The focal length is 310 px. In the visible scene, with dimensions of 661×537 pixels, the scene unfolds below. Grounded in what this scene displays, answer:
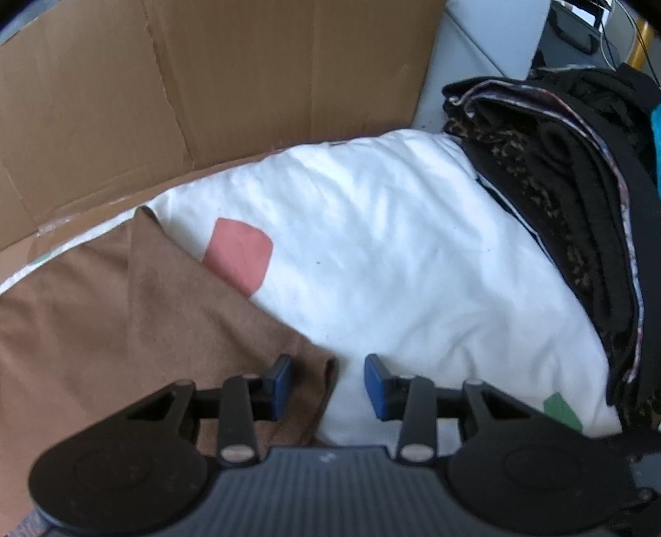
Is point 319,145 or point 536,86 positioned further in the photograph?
point 319,145

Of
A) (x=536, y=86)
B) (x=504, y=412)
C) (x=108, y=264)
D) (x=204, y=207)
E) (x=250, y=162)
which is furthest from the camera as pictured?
(x=250, y=162)

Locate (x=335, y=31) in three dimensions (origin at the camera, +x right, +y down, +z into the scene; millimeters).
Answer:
(6, -200, 174)

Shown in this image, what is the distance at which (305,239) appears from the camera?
199 millimetres

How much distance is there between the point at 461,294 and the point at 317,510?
16.5cm

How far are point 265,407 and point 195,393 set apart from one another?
0.077 ft

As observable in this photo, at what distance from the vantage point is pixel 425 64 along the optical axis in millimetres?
217

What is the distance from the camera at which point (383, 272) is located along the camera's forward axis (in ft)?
0.614

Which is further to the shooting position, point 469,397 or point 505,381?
point 505,381

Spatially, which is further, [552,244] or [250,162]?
[250,162]

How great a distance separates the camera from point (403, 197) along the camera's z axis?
0.695 feet

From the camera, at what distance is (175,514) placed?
0.125 ft

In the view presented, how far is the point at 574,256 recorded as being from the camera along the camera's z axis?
16.7 centimetres

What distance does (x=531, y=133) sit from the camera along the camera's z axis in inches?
6.17

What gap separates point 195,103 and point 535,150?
0.266m

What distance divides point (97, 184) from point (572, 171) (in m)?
0.402

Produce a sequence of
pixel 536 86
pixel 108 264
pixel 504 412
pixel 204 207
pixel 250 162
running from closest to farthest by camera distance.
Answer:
1. pixel 504 412
2. pixel 536 86
3. pixel 108 264
4. pixel 204 207
5. pixel 250 162

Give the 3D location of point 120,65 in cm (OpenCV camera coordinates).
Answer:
(-16.7, -17.8, 15.0)

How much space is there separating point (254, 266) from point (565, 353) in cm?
21.6

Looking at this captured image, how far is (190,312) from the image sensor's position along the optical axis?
0.162 m

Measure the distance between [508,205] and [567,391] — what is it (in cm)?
14.8

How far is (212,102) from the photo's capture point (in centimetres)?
20.9

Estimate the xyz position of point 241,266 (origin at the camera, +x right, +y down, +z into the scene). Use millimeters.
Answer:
(-55, -13, 188)
